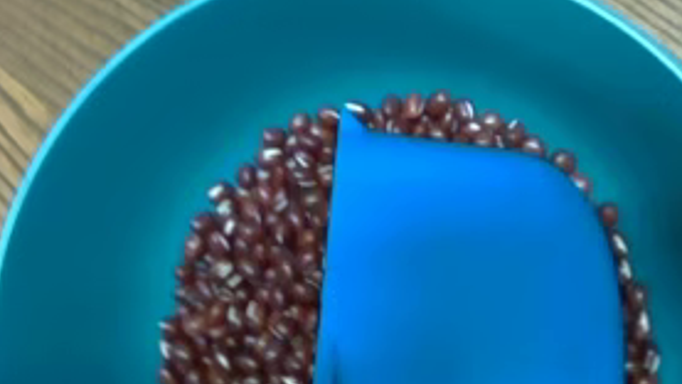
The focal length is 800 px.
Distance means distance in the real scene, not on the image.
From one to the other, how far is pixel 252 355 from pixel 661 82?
0.123 meters

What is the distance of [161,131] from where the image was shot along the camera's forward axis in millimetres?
202

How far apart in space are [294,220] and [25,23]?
16.1cm

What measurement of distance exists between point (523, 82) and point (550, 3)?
3.5 centimetres

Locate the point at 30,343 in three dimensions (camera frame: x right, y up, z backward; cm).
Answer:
(-7.3, -3.6, -18.6)

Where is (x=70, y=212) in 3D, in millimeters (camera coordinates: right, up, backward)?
(-65, -5, -192)

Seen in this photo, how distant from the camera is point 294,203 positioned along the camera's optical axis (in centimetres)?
21.8

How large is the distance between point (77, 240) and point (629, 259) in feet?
0.448

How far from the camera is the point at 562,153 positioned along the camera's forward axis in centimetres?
20.2

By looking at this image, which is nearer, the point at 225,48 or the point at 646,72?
the point at 646,72

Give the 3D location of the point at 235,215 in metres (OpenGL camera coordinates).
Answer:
(-0.029, -0.007, -0.222)

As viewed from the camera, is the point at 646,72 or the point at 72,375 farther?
the point at 72,375

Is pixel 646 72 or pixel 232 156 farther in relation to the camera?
pixel 232 156

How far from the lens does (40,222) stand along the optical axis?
18.6 centimetres

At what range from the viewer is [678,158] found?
167 millimetres

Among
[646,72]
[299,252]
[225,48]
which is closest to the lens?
[646,72]

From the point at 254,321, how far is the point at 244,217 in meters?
0.029

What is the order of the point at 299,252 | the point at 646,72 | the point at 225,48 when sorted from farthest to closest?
the point at 299,252 > the point at 225,48 > the point at 646,72

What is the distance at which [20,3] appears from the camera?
31.3 centimetres

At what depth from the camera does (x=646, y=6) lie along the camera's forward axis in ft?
0.859

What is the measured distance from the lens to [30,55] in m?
0.308

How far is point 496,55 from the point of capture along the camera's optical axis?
19.0 centimetres

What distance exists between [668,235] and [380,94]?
8.1 centimetres
